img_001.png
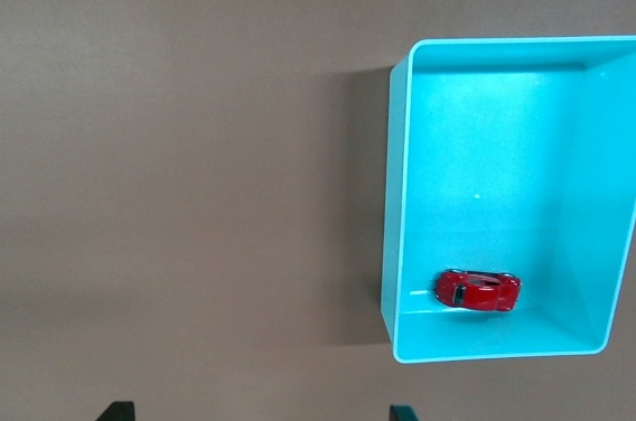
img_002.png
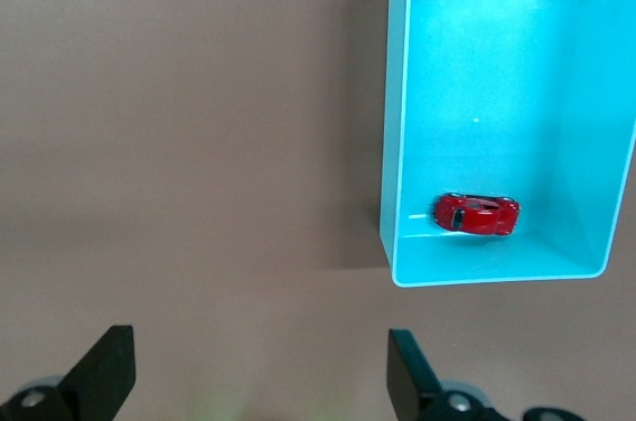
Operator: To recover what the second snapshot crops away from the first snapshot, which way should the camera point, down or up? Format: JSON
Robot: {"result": "up"}
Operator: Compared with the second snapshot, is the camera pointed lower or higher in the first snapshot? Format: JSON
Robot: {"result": "higher"}
